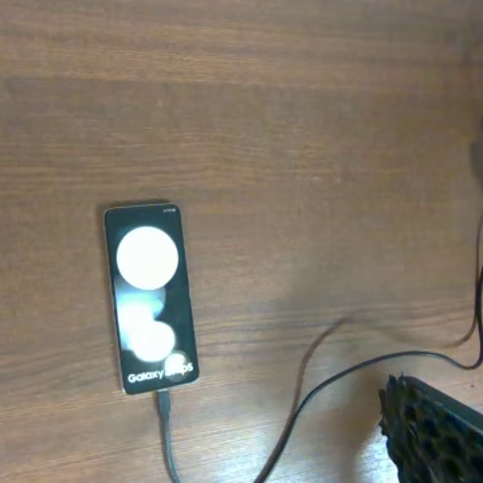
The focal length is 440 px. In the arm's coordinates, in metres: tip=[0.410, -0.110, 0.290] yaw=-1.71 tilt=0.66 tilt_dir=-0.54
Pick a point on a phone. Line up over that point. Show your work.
Phone: pixel (149, 298)
Going straight down, the gripper lands at: (85, 326)
Gap right in the picture ~ 0.055 m
Gap up in the picture ~ 0.026 m
Picture right, in the arm's axes = (cos(yaw), sin(yaw)) = (cos(-1.71), sin(-1.71)) = (-0.139, -0.990)
Picture up, in the arm's axes = (-sin(yaw), cos(yaw)) = (0.990, -0.139)
Move = gap right * picture right + gap up * picture up = 0.055 * (-0.139, -0.990) + 0.026 * (0.990, -0.139) = (0.018, -0.058) m
New position = tip + move = (0.410, -0.110) + (0.018, -0.058) = (0.428, -0.168) m
Length of the move = sqrt(0.018**2 + (-0.058)**2) = 0.061 m
Lined up already (within 0.02 m)? 0.061 >= 0.02, so no
